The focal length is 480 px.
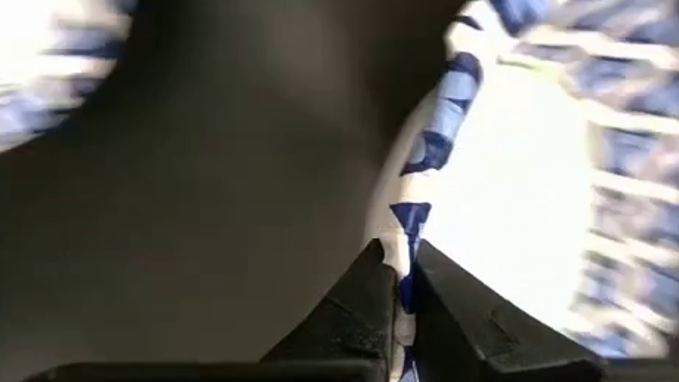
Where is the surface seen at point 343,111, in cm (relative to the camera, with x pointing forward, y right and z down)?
(21.8, 0.2, -3.6)

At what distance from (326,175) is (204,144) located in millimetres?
60

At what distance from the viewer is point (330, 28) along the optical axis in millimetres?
211

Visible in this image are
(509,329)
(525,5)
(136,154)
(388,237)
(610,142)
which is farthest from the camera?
(136,154)

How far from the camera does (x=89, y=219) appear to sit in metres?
0.25

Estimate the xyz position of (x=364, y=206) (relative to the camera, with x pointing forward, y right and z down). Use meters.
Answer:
(0.226, 0.012, 0.007)

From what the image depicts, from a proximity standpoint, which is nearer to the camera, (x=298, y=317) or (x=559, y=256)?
(x=559, y=256)

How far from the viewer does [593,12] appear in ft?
0.49

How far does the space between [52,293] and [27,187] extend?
59 mm

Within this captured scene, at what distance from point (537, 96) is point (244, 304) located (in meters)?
0.17

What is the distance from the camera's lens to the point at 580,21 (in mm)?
151

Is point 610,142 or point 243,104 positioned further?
point 243,104

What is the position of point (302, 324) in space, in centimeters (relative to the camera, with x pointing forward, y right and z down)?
(6.8, -0.5, 1.9)

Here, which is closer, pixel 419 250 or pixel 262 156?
pixel 419 250

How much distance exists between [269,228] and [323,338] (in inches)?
6.92

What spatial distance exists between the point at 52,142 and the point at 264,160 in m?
0.11

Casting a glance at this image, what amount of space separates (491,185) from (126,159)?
0.17 meters

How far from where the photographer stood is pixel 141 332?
262 mm

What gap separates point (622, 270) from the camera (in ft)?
0.60

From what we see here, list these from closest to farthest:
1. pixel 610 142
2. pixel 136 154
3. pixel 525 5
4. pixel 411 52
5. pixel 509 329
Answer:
1. pixel 509 329
2. pixel 525 5
3. pixel 610 142
4. pixel 411 52
5. pixel 136 154

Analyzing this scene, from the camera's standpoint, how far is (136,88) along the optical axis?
0.23 m

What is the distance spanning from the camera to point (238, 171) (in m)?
0.23

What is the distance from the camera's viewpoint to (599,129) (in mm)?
173
